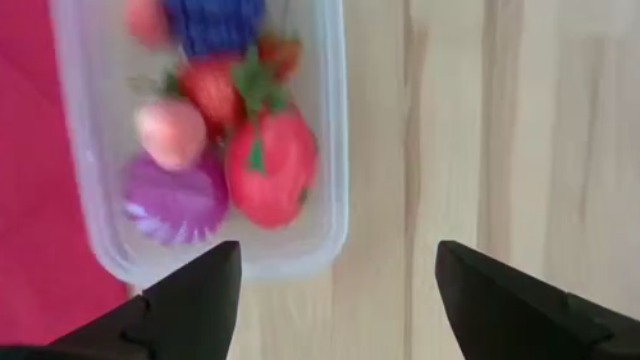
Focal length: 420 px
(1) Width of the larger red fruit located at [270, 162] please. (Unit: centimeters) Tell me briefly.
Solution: Somewhere near 4.3 cm.
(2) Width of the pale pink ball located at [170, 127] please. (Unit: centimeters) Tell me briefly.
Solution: Somewhere near 3.0 cm.
